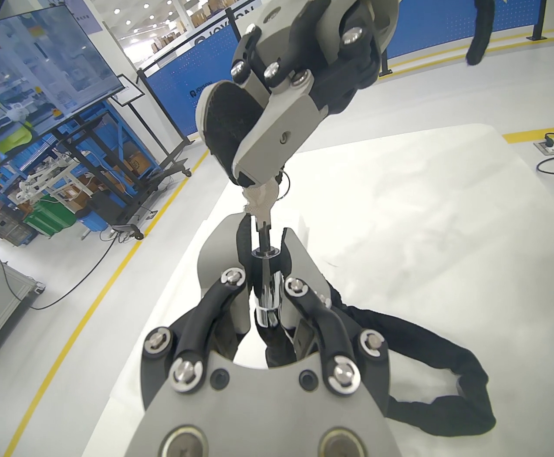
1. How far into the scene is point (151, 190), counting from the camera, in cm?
Looks like 226.8 centimeters.
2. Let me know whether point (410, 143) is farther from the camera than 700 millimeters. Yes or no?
No
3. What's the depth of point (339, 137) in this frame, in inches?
About 68.9 inches.
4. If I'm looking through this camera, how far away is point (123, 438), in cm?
It's roughly 21.9 centimeters from the lens.
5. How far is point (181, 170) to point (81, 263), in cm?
Around 146.4 centimeters.
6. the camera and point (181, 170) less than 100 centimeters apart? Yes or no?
No
